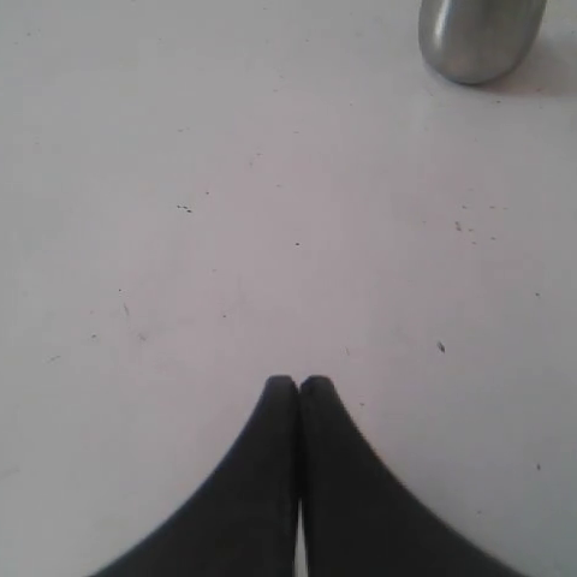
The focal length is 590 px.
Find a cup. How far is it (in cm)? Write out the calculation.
Pixel: (482, 36)
Edge pixels: (420, 43), (533, 43)
Size in the image = 533 - 420 = 113 px
True size ≈ 7.0 cm
Distance from the camera = focal length * true size / size in the image = 590 * 7.0 / 113 = 36.5 cm
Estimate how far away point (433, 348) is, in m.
0.27
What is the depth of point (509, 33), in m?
0.36
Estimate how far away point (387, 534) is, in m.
0.07
